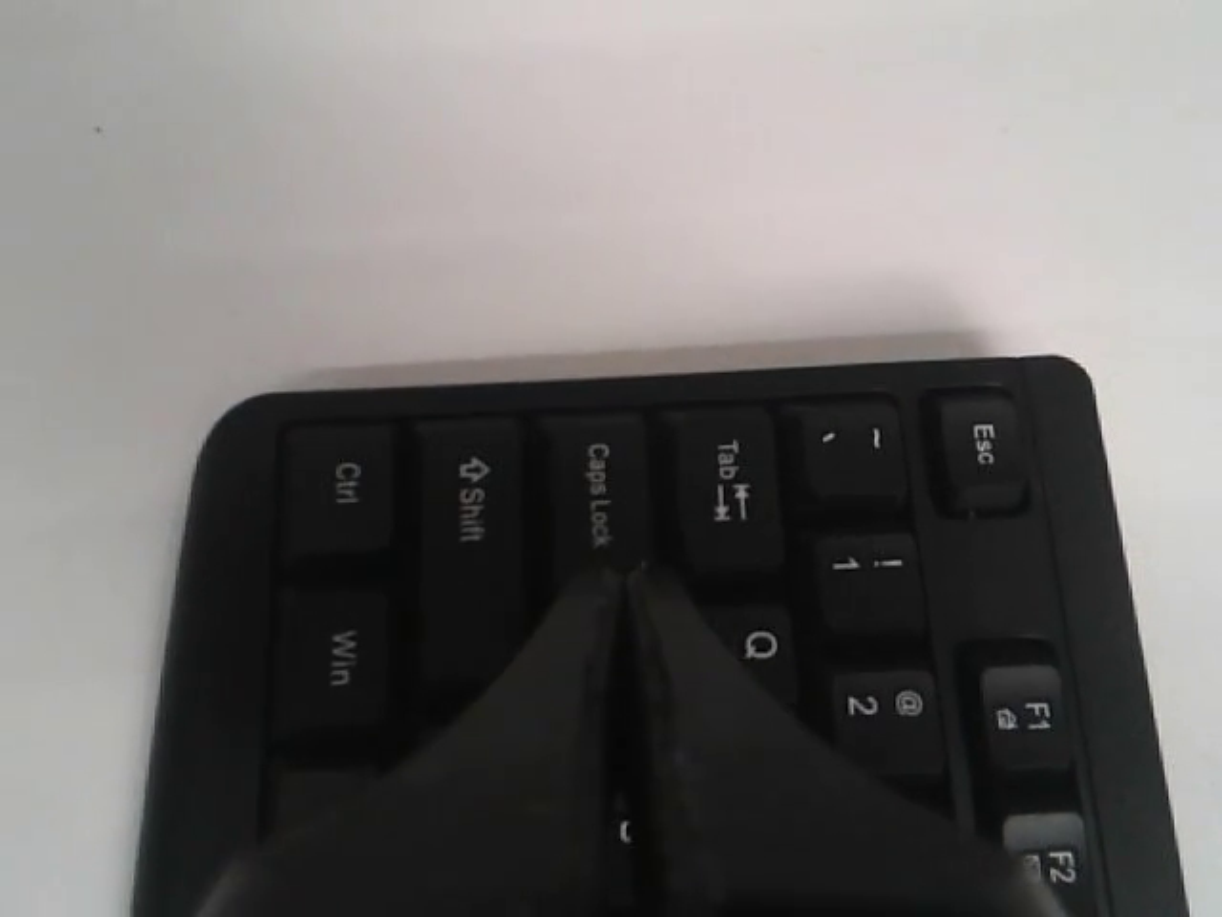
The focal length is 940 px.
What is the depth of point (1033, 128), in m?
0.172
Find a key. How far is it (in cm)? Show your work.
Location: (337, 467)
Edge pixels: (337, 426), (337, 554)
Apparent size = 554 − 426 = 128 px
True size ≈ 1.9 cm
Distance from the camera = focal length × true size ÷ apparent size = 940 × 1.9 ÷ 128 = 14.0 cm
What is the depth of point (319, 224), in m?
0.165
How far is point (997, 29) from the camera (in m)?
0.177
